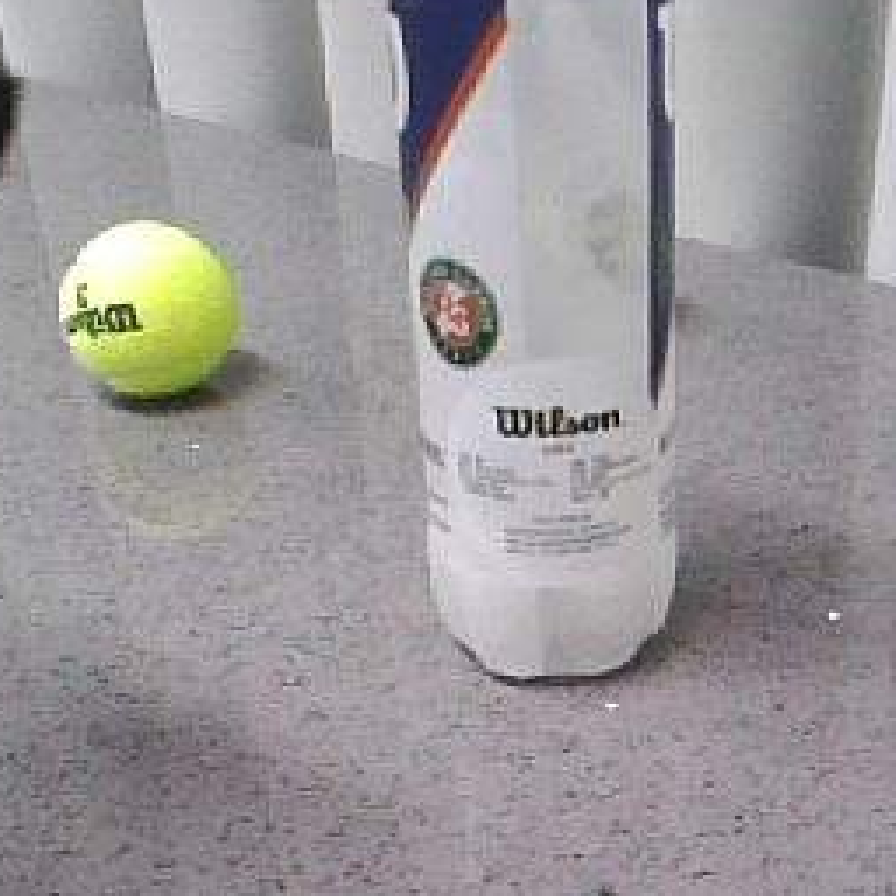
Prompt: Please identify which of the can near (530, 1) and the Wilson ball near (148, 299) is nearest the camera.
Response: can

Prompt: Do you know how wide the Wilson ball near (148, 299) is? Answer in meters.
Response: 0.067

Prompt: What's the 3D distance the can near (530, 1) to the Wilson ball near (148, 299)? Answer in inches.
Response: 11.6

